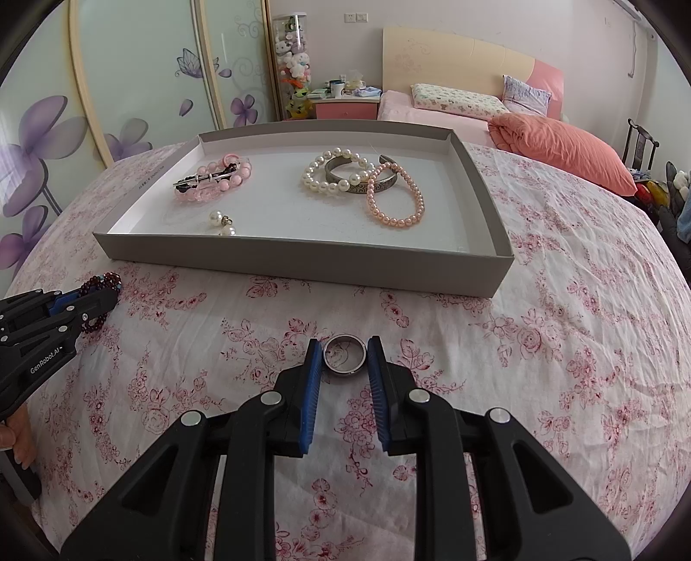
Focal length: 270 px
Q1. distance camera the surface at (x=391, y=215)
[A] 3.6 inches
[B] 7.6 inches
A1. [B]

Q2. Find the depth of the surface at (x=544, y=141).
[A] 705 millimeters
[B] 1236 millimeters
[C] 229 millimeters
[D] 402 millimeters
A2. [A]

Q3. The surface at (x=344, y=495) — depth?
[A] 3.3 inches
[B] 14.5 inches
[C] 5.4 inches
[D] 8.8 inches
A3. [A]

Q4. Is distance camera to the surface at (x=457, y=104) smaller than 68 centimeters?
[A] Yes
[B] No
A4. [B]

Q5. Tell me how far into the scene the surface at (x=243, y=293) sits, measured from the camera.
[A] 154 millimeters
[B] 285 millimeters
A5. [A]

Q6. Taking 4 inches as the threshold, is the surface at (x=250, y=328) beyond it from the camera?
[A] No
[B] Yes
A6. [B]

